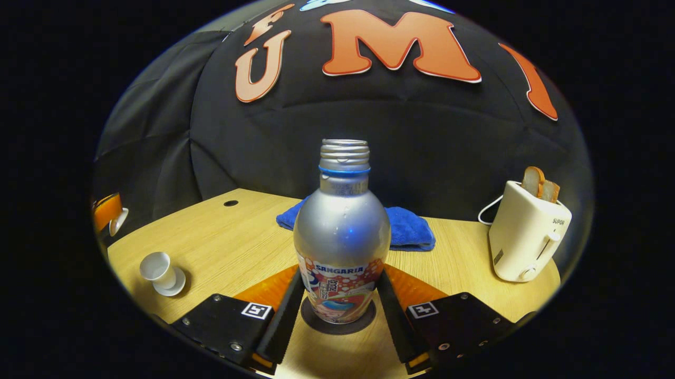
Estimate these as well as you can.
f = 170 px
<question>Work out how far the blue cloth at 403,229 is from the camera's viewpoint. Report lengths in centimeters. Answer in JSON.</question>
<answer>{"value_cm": 27}</answer>
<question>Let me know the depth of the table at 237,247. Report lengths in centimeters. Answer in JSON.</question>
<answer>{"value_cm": 26}</answer>
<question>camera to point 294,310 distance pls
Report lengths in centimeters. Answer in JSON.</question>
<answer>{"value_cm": 9}</answer>
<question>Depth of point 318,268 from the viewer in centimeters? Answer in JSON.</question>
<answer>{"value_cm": 9}</answer>
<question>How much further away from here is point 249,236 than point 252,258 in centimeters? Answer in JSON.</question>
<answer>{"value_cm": 6}</answer>
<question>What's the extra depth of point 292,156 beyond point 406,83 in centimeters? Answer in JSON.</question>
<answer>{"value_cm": 16}</answer>
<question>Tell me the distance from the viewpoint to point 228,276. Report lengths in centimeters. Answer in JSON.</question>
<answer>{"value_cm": 19}</answer>
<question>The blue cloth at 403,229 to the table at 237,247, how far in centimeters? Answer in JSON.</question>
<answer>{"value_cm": 31}</answer>
